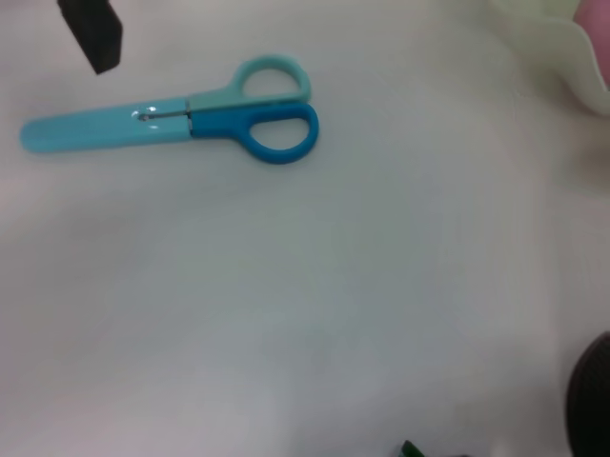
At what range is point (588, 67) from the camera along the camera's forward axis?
225 mm

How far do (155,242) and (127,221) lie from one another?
15 millimetres

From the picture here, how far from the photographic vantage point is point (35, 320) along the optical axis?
216 mm

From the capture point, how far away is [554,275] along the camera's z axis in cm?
23.3

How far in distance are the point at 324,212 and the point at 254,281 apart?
4.1 cm

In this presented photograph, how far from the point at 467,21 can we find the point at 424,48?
0.028 meters

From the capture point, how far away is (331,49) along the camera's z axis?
0.884 feet

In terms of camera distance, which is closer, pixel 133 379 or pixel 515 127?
pixel 133 379

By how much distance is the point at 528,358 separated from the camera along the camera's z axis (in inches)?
8.66

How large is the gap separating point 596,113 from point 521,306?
101 millimetres

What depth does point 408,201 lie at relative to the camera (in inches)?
9.54

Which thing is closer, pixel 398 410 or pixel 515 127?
pixel 398 410

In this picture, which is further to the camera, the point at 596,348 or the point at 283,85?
the point at 283,85

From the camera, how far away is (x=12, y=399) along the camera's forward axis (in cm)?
20.5

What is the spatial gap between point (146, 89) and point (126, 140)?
2.9 cm

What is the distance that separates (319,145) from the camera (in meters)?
0.250

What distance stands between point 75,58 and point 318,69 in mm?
109

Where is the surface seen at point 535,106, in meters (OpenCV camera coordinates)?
(0.101, -0.056, 0.264)

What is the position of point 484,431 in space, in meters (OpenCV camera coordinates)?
(0.062, 0.073, 0.209)

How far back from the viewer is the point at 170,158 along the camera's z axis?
0.244 meters

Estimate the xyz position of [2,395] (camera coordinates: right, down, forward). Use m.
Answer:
(-0.109, 0.059, 0.205)
